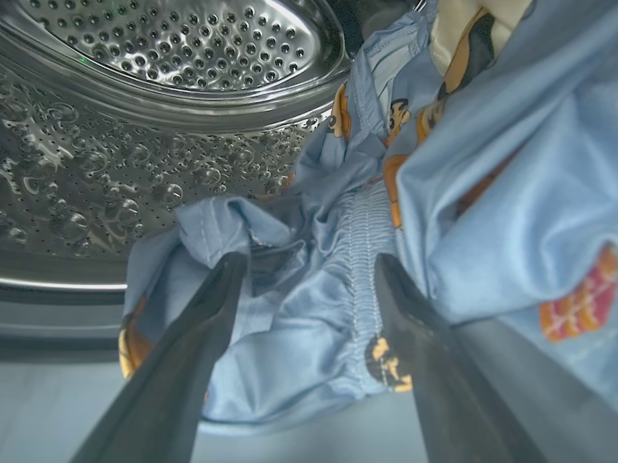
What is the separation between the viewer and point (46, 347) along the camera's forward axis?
0.140 meters

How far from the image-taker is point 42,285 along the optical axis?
15.4 cm

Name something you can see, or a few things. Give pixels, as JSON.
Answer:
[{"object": "clothes", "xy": [308, 307]}, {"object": "steel drum", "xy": [26, 179]}]

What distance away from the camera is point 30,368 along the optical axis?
13.4cm

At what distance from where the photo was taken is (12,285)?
14.8 centimetres

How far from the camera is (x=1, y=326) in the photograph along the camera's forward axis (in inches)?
5.36

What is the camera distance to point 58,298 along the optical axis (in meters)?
0.153

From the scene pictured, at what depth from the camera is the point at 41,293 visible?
5.97 inches

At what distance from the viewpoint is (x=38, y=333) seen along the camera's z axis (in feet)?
0.462
